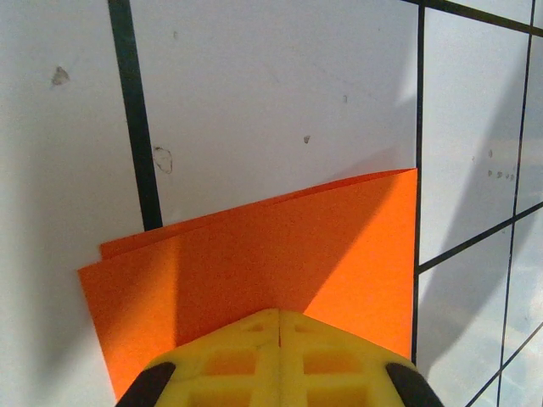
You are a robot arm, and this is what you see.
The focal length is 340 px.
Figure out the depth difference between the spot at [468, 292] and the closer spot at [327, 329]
approx. 0.090 metres
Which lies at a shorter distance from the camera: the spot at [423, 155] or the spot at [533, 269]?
the spot at [423, 155]
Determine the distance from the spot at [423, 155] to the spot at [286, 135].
approx. 0.067 metres
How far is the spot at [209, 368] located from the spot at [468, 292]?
approx. 0.150 metres
